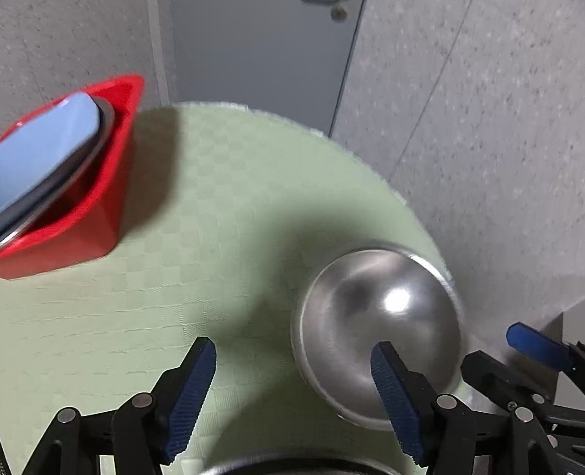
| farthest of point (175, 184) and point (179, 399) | point (175, 184) |
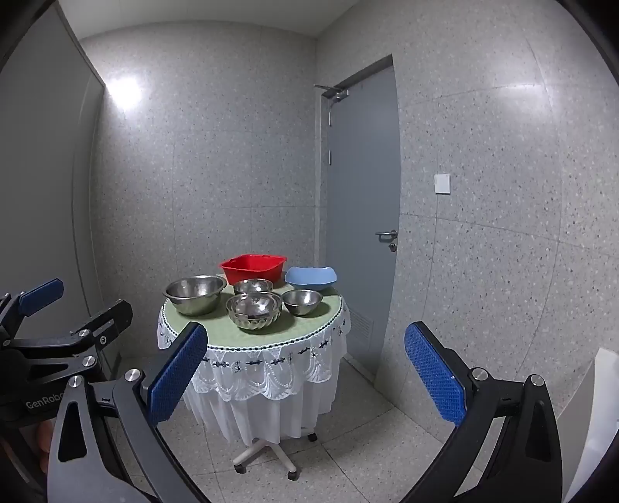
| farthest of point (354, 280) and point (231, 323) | point (354, 280) |
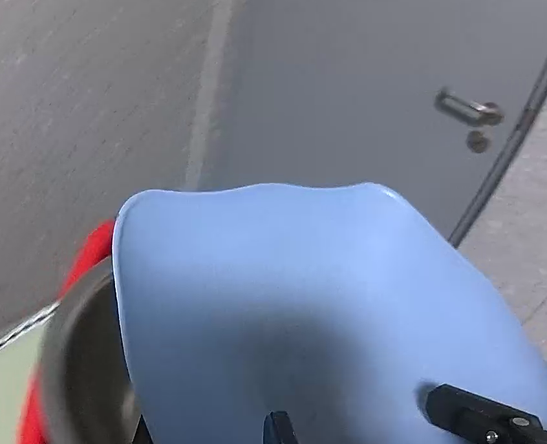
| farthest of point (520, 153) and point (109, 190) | point (109, 190) |
